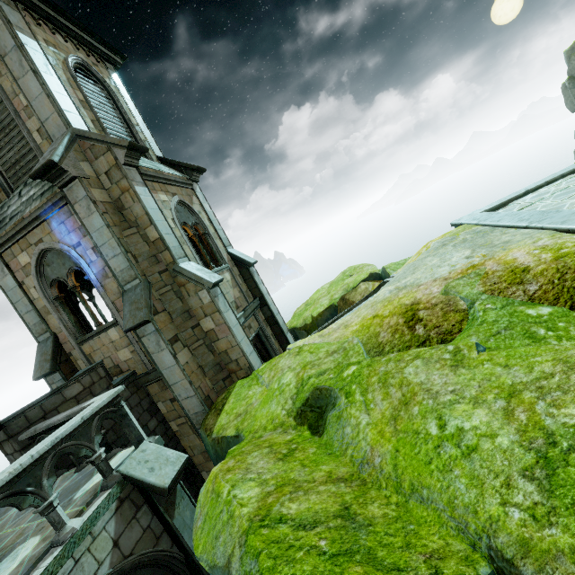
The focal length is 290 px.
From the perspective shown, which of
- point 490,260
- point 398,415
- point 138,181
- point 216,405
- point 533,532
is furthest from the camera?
point 138,181

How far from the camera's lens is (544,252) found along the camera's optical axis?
4820mm

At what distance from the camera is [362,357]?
5527mm

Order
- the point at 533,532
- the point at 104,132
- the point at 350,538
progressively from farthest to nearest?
1. the point at 104,132
2. the point at 350,538
3. the point at 533,532

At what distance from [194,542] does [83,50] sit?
15976 mm

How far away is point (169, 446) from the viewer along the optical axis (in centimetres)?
941

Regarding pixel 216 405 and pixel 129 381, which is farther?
pixel 129 381

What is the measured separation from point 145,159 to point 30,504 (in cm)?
1141

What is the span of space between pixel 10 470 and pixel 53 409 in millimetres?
3803

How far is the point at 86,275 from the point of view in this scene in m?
8.98

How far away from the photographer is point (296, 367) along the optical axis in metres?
6.52

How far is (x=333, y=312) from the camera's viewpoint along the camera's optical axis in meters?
13.5

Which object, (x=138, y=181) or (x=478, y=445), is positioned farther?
(x=138, y=181)

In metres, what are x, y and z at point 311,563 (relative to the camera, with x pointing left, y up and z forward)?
(-0.20, -2.33, 2.42)

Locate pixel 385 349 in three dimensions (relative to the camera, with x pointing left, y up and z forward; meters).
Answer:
(-1.83, -1.14, 5.35)

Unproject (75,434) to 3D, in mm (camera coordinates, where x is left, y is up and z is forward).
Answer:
(3545, -2461, 4816)

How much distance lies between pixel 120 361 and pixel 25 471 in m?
5.81

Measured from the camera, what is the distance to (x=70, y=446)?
4.67 m

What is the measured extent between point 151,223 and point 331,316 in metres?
8.50

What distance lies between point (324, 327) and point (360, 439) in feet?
32.8

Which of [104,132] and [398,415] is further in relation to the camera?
[104,132]

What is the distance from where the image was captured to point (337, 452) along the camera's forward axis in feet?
13.9

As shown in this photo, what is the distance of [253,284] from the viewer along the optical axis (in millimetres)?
13258
